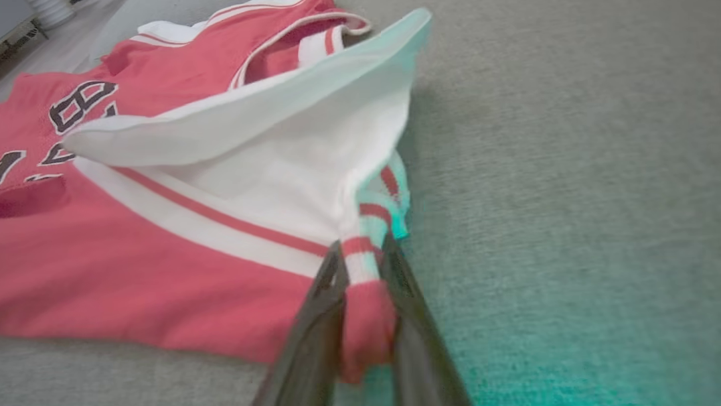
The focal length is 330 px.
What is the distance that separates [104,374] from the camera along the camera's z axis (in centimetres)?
9.5

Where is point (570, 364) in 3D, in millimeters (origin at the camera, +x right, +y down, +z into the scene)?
(49, 37, 73)

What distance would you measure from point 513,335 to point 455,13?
169mm

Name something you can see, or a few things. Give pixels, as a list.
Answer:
- striped hem (362, 265)

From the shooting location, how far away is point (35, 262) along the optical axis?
0.385 ft

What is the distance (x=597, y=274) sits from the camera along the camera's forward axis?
0.273 feet

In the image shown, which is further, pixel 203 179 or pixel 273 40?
pixel 273 40

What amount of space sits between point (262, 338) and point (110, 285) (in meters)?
0.061

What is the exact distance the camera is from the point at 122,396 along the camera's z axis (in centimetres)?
9.0

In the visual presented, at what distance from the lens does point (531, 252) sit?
9.0 cm

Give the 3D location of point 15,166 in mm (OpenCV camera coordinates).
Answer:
(-186, -20, 171)

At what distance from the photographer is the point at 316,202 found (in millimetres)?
109

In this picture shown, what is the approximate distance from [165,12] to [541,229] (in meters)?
0.583

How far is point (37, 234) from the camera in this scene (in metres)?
0.124

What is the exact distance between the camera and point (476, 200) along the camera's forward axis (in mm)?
103

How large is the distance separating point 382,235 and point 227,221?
57 mm

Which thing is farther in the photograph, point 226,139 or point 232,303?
point 226,139
